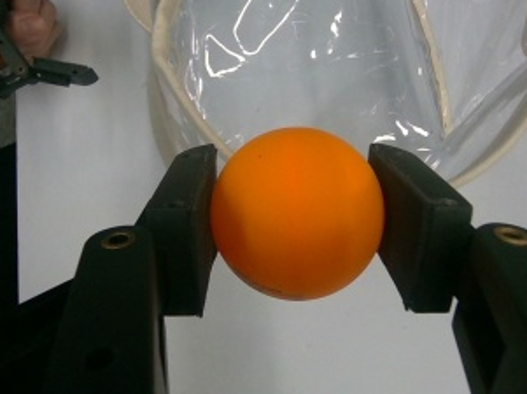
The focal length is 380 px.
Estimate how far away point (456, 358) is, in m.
0.30
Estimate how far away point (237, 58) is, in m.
0.36
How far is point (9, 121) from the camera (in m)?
1.11
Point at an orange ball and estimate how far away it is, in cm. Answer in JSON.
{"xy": [298, 207], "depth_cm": 8.4}
